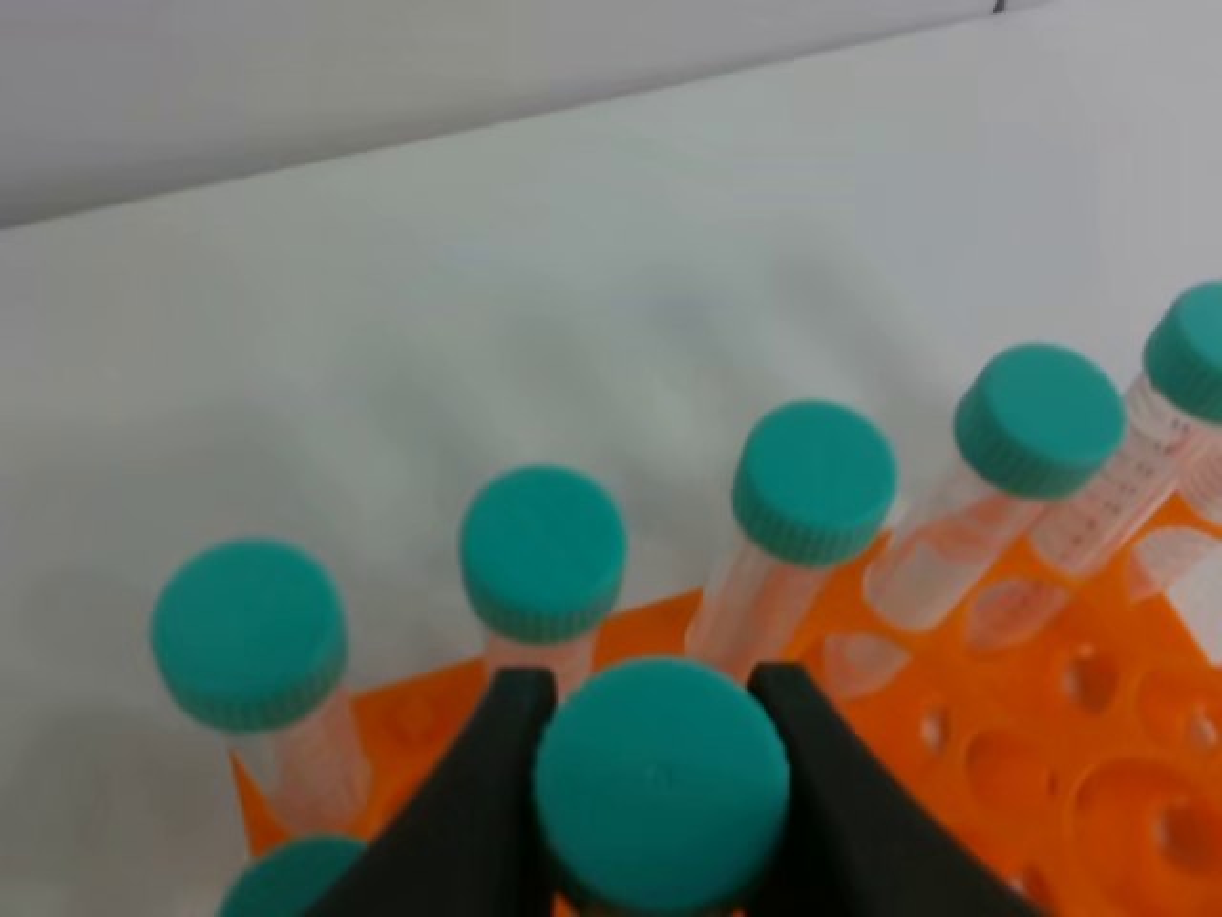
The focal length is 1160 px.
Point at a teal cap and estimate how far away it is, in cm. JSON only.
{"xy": [659, 765], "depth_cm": 9.5}
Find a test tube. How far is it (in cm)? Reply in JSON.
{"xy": [249, 635], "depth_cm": 13.3}
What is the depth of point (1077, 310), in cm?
33.1
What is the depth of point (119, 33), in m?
0.28
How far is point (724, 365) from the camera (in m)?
0.31
